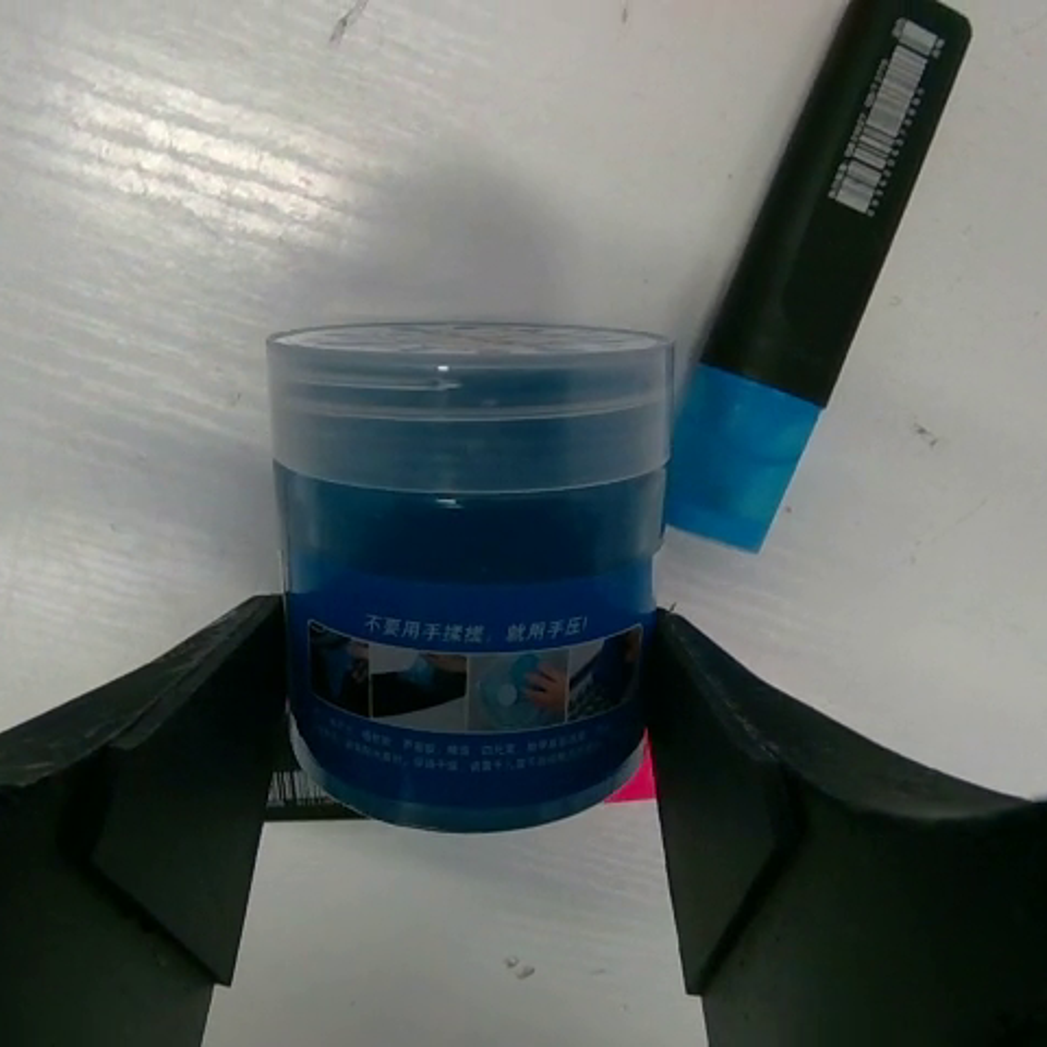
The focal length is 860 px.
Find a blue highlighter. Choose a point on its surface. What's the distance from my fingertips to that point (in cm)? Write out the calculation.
Where the fingertips would meet: at (464, 627), depth ≈ 14.9 cm
Blue highlighter: at (784, 328), depth ≈ 15.9 cm
Ahead = object depth - fingertip depth = 15.9 - 14.9 = 1.0 cm
Right of the fingertips ≈ 5.9 cm
Down from the fingertips ≈ -5.4 cm
Distance = √(ahead² + right² + down²) = √(1.0² + 5.9² + (-5.4)²) = 8.1 cm
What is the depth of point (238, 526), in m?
0.171
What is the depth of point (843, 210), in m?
0.155
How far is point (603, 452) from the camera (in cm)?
11.6
